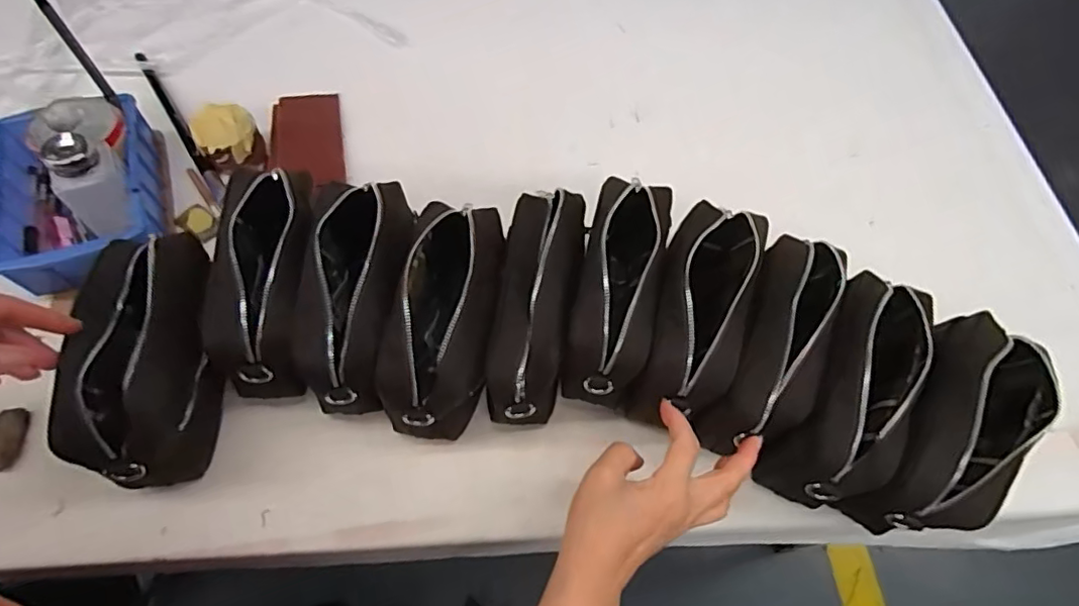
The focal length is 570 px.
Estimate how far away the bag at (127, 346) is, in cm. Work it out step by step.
Edge pixels: (171, 233), (132, 489)
Actual span ≈ 20.8 cm
Span in the image = √((171 - 132)² + (489 - 233)²) = 259 px
Depth = focal length × actual span / span in the image = 570 × 20.8 / 259 = 45.8 cm
